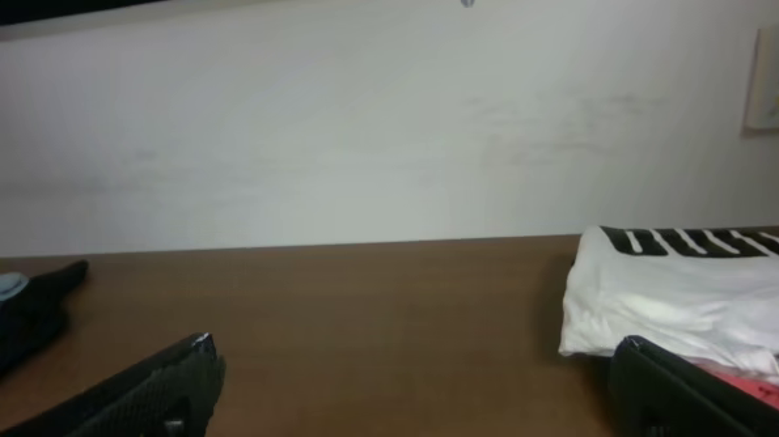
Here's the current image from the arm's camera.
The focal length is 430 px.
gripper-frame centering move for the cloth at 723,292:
right 25 cm; down 14 cm
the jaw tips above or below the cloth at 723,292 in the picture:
below
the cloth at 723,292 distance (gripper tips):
36 cm
